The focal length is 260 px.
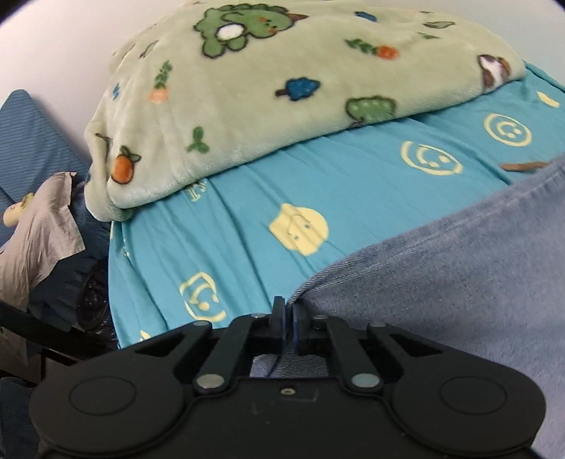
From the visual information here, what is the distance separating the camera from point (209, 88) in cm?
32.4

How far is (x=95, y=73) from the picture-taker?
21.82 inches

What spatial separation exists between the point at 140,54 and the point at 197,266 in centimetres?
49.0

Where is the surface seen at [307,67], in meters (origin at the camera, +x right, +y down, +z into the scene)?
(0.027, -0.247, 0.315)

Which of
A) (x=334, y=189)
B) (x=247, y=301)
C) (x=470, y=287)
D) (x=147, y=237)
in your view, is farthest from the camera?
(x=147, y=237)

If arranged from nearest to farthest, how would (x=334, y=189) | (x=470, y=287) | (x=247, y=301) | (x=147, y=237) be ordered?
(x=470, y=287) < (x=247, y=301) < (x=334, y=189) < (x=147, y=237)

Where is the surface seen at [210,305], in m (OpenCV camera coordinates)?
(-0.079, 0.065, 0.255)

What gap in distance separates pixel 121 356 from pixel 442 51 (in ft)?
1.653

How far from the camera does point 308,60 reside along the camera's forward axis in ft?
1.033

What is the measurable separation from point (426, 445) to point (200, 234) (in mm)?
320

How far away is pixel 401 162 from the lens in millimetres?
275

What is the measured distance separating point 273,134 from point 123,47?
26.09 inches

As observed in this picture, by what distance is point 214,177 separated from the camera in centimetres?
36.6

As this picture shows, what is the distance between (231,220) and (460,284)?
24.8 cm

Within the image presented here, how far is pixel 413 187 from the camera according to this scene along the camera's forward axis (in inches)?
9.96

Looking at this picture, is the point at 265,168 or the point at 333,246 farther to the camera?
the point at 265,168

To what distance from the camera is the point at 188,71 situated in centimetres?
32.5

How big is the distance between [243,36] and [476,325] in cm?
47.2

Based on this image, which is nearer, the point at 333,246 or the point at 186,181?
the point at 333,246

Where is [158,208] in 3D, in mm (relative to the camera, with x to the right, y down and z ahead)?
(-208, -54, 382)

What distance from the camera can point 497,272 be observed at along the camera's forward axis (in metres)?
0.148

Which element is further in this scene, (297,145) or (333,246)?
(297,145)

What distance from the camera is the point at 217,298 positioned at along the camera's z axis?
255 millimetres
